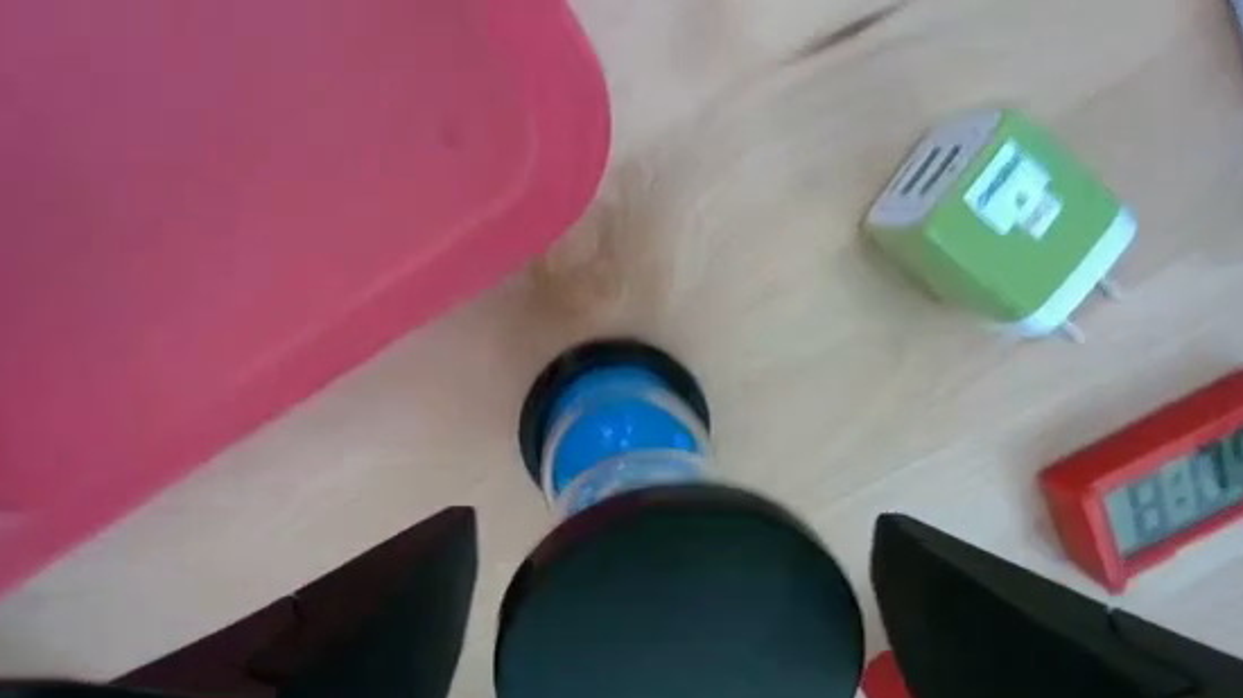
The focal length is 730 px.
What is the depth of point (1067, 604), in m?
0.074
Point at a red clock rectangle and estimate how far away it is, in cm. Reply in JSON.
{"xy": [1198, 473], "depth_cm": 18.9}
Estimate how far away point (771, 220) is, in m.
0.173
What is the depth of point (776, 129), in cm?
16.7
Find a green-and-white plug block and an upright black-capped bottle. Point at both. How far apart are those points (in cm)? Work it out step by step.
Green-and-white plug block: pixel (1004, 215), depth ≈ 14.4 cm
Upright black-capped bottle: pixel (652, 574), depth ≈ 8.4 cm
Difference in the image plane ≈ 9.4 cm
Depth difference = 14.4 − 8.4 = 6.0 cm
Straight-line distance = √(difference in the image plane² + depth difference²) = √(9.4² + 6.0²) = 11.2 cm
